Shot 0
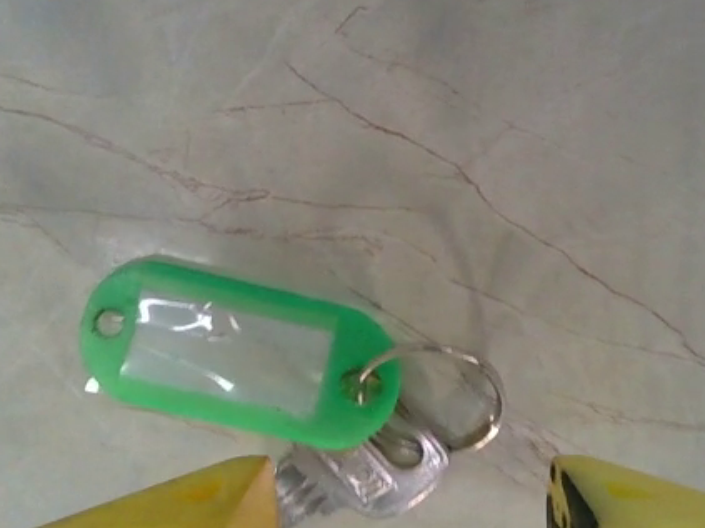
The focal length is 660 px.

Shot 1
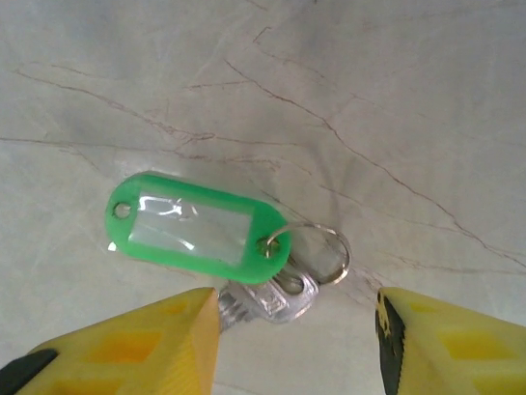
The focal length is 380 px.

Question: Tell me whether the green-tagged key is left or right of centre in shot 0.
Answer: left

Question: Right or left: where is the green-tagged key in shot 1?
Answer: left

